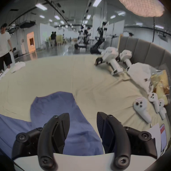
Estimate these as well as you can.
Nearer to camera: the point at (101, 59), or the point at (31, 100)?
the point at (31, 100)
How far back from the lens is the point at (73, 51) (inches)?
120.0 in
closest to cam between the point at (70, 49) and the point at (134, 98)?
the point at (134, 98)
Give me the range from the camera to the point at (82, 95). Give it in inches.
10.4 in
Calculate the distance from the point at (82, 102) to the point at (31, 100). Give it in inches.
9.3 in
